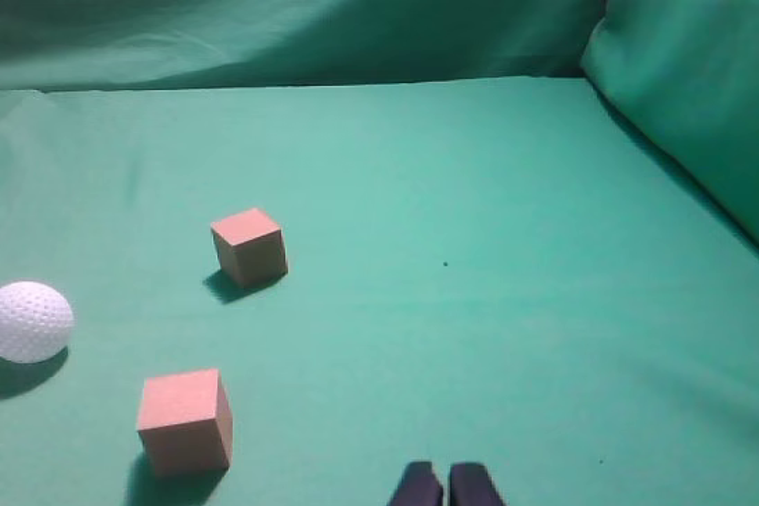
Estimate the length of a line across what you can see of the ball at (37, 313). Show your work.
Physical span ≈ 3.8 cm
Endpoints: (37, 283), (37, 362)
Span in the image = 362 - 283 = 79 px
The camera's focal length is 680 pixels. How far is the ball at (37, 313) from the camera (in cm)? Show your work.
Depth = focal length * physical span / span in the image = 680 * 3.8 / 79 = 32.7 cm
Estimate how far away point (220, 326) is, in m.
0.36
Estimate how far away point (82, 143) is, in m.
0.55
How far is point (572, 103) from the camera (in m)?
0.59
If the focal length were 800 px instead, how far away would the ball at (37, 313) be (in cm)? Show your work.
Depth = focal length * physical span / span in the image = 800 * 3.8 / 79 = 38.5 cm
